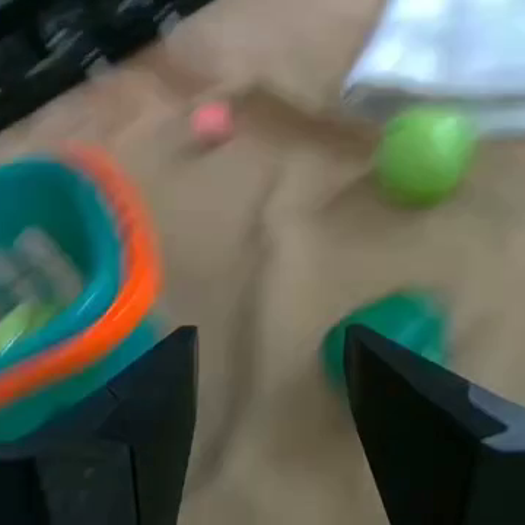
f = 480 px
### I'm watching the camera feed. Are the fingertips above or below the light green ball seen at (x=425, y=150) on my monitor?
below

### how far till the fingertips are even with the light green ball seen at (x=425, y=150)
15.3 cm

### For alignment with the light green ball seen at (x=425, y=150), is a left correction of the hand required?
no

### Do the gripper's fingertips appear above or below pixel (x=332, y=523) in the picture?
above

